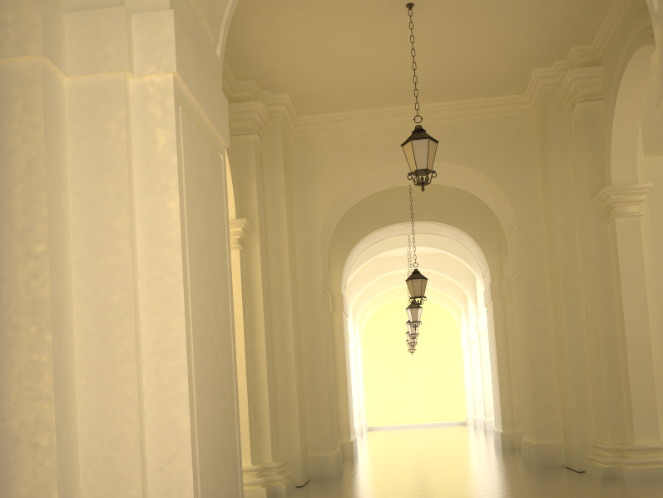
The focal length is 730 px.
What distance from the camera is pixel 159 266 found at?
15.7 ft

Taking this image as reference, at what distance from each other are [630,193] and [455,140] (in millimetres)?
3661

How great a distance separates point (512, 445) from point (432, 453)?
1901mm

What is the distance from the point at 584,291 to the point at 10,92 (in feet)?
30.8

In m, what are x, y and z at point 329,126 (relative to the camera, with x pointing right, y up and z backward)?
(-0.04, 2.21, -13.79)

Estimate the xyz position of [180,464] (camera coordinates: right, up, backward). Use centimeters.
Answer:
(-97, -137, -452)

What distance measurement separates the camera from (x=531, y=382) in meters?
12.6

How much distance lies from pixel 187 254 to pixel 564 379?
883 centimetres

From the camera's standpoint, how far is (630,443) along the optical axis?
10.3 m

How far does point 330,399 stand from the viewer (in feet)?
43.4

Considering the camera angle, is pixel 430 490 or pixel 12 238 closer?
pixel 12 238

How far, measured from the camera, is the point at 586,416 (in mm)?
11416

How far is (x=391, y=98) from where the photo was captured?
13279mm

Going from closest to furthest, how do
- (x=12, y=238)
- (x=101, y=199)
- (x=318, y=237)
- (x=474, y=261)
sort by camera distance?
1. (x=12, y=238)
2. (x=101, y=199)
3. (x=318, y=237)
4. (x=474, y=261)

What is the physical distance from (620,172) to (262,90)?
19.1ft

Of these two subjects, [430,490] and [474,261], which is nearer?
[430,490]

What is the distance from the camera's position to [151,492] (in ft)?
14.8

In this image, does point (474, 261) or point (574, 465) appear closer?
point (574, 465)

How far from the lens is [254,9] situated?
10220 millimetres

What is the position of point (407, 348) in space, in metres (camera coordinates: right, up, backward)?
(4.12, -5.38, -39.26)

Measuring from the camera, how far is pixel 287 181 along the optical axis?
13.1 metres

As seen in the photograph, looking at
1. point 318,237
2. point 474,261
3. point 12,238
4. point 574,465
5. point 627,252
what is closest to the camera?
point 12,238

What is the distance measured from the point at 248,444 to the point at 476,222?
9217 mm
